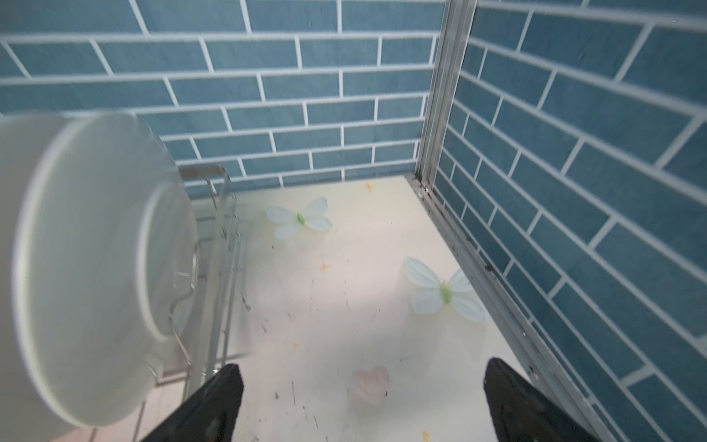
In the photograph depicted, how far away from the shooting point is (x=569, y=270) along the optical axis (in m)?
0.272

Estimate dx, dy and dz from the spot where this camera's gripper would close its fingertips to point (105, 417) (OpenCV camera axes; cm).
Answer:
(-14.5, 4.9, 4.8)

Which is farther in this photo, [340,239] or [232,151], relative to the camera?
[232,151]

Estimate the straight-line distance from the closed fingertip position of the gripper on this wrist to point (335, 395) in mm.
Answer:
166

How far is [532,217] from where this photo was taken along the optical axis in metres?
0.309

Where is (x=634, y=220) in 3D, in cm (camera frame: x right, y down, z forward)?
(23.2, -0.9, 20.9)

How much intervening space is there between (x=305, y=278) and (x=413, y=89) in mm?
360

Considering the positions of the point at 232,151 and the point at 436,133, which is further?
the point at 436,133

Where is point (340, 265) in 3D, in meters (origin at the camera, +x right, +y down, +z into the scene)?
(-0.026, 0.043, 0.342)

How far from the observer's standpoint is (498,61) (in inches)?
13.03

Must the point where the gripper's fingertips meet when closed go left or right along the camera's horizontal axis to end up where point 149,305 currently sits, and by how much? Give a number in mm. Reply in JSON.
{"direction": "left", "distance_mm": 129}

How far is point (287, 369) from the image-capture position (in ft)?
0.807

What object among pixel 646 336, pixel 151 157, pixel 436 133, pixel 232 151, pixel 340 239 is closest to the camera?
pixel 151 157

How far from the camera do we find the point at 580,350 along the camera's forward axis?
0.272m

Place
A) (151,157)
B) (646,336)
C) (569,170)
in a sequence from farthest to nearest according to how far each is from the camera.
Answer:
(569,170) → (646,336) → (151,157)

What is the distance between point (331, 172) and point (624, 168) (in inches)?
16.39

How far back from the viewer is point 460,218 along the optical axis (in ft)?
1.539

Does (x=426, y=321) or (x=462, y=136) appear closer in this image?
(x=426, y=321)

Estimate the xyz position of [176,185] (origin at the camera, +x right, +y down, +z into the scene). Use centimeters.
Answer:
(-14.7, -3.4, 19.9)

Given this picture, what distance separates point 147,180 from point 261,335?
0.582 ft

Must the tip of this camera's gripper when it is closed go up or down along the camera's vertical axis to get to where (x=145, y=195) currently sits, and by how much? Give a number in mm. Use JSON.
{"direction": "up", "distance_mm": 72}

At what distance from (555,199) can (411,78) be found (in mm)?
294

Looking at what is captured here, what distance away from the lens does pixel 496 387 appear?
84 millimetres

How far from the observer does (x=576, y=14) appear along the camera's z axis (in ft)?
0.776

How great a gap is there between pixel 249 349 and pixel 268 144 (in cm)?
32.5

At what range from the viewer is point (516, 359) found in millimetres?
260

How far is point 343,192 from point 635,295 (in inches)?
14.99
